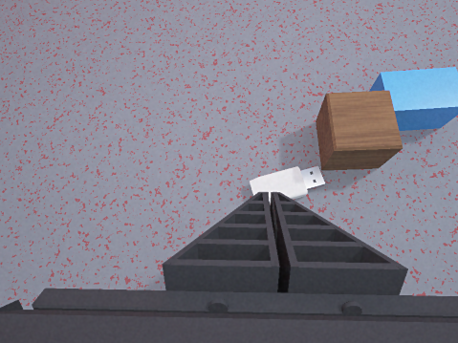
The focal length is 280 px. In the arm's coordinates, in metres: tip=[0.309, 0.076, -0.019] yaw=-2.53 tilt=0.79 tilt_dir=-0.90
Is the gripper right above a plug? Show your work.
Plug: pixel (289, 182)
Going straight down, the gripper lands at: (267, 214)
Offset right in the picture: about 0.013 m
Offset up in the picture: about 0.018 m
Picture right, in the arm's axes = (cos(yaw), sin(yaw)) = (cos(-2.53), sin(-2.53)) = (-0.819, -0.574)
Picture up, in the arm's axes = (-sin(yaw), cos(yaw)) = (0.574, -0.819)
Move = offset right * picture right + offset up * picture up = 0.013 * (-0.819, -0.574) + 0.018 * (0.574, -0.819) = (0.000, -0.022) m
Goal = tip + move = (0.309, 0.076) + (0.000, -0.022) = (0.309, 0.054) m
Distance to move = sqrt(0.000^2 + (-0.022)^2) = 0.022 m
Lined up (within 0.02 m)? 0.022 >= 0.02, so no
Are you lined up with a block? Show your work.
Block: pixel (357, 130)
Going straight down, the gripper lands at: (267, 214)
Offset right in the picture: about 0.046 m
Offset up in the picture: about 0.038 m
Picture right, in the arm's axes = (cos(yaw), sin(yaw)) = (cos(-2.53), sin(-2.53)) = (-0.819, -0.574)
Picture up, in the arm's axes = (-sin(yaw), cos(yaw)) = (0.574, -0.819)
Move = offset right * picture right + offset up * picture up = 0.046 * (-0.819, -0.574) + 0.038 * (0.574, -0.819) = (-0.016, -0.058) m
Goal = tip + move = (0.309, 0.076) + (-0.016, -0.058) = (0.293, 0.018) m
Distance to move = sqrt((-0.016)^2 + (-0.058)^2) = 0.060 m
Lined up (within 0.02 m)? 0.060 >= 0.02, so no
